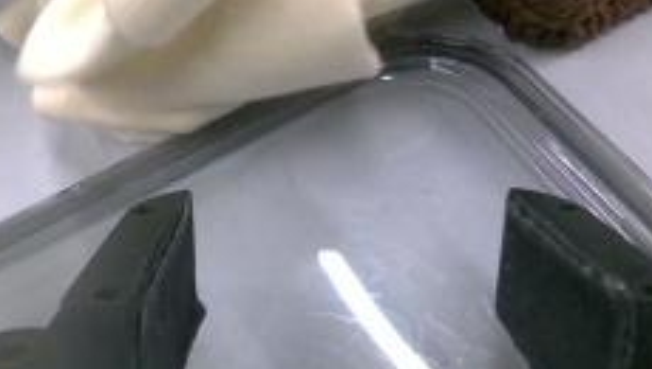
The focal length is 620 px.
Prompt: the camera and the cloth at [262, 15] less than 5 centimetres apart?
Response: no

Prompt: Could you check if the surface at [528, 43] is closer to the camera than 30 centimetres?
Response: yes

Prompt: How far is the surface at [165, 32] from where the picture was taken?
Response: 11 centimetres

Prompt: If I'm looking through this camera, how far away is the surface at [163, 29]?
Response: 11 centimetres

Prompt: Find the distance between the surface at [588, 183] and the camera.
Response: 13 centimetres

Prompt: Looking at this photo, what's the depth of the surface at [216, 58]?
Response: 12 centimetres

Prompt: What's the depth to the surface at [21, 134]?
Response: 16 centimetres

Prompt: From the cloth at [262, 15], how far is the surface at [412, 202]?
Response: 5 centimetres

